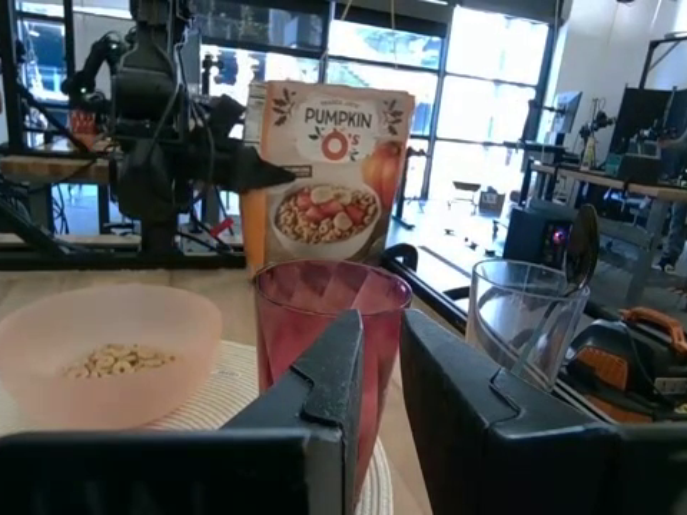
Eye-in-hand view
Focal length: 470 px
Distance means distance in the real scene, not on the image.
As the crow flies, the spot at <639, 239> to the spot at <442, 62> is 2.8 metres.
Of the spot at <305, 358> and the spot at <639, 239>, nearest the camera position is the spot at <305, 358>.
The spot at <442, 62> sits 4.9 metres from the camera.
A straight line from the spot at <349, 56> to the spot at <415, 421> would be 5.0 metres long.
